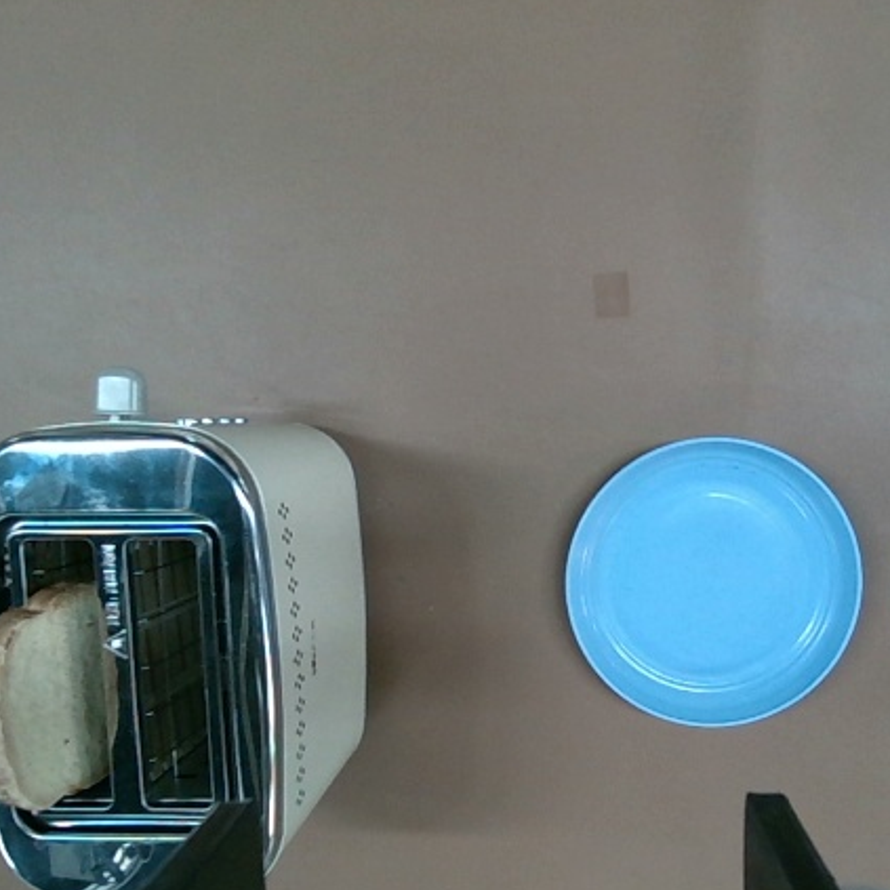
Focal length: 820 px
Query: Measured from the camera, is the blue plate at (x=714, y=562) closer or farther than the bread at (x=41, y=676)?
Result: farther
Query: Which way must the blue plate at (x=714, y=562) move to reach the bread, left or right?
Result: left
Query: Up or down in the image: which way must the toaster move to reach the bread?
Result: down
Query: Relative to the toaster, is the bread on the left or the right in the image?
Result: left
